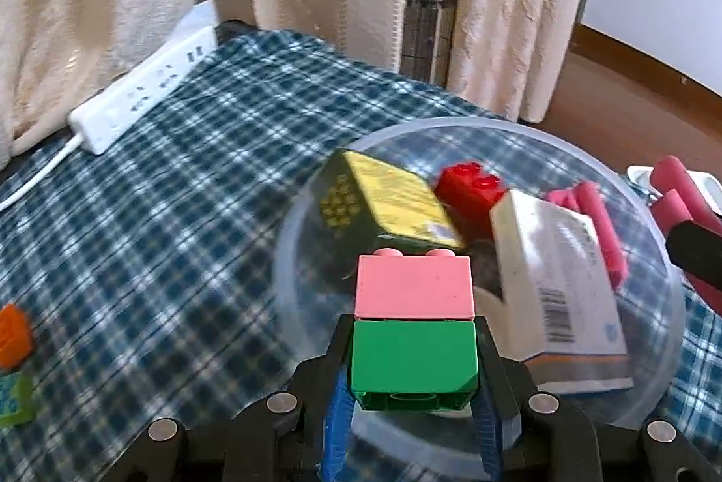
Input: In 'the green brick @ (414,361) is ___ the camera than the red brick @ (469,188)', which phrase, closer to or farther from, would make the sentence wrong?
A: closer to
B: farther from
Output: B
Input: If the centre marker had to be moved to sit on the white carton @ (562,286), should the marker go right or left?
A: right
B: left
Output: A
